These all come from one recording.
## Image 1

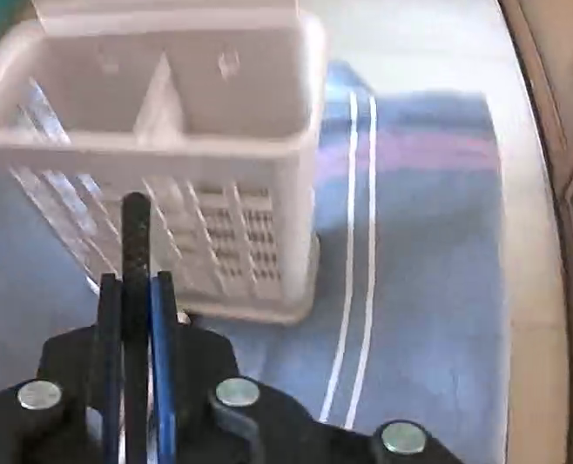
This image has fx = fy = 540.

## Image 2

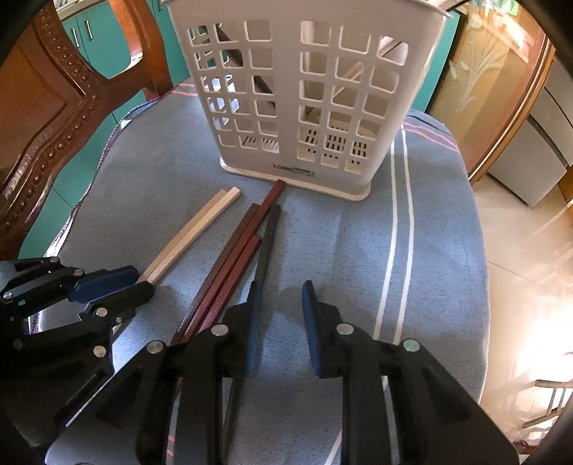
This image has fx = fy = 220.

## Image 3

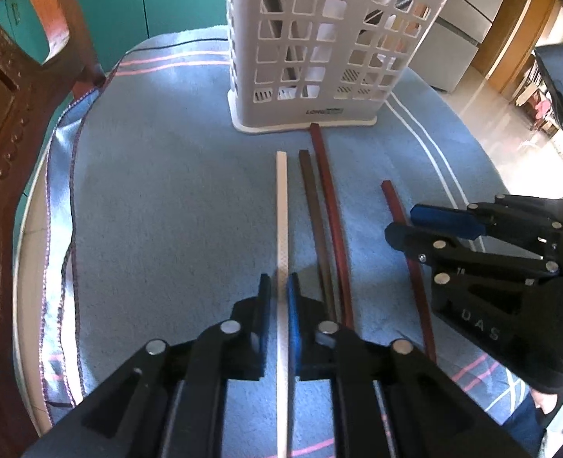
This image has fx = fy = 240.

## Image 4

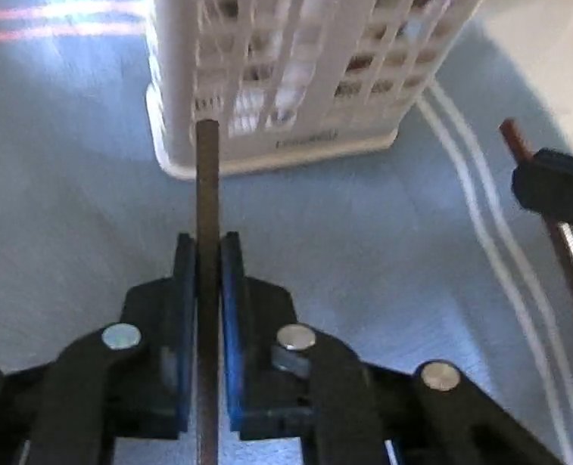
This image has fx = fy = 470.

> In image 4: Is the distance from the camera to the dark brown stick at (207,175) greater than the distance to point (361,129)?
No.
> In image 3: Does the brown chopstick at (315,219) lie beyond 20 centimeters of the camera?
No.
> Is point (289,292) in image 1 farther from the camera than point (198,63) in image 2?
Yes.
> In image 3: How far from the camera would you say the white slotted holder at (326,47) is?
11.7 centimeters.
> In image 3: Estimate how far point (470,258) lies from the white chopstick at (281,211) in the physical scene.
11.1 centimeters.
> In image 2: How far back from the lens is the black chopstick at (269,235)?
15.5 centimeters.
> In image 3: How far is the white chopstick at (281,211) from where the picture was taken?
15.0 centimeters.
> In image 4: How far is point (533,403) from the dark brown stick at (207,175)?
19.2 centimeters.
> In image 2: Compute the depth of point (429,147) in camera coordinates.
18.7 centimeters.
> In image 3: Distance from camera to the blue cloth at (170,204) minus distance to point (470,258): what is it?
5.4 centimeters.
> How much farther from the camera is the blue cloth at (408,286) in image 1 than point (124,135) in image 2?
11.5 centimeters.
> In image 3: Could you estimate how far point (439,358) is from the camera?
11.7 centimeters.
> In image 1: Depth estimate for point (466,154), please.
33.7 centimeters.
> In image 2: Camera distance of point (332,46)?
7.1 centimeters.
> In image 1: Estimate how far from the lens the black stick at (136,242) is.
11.7 centimeters.
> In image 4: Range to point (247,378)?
7.9 centimeters.
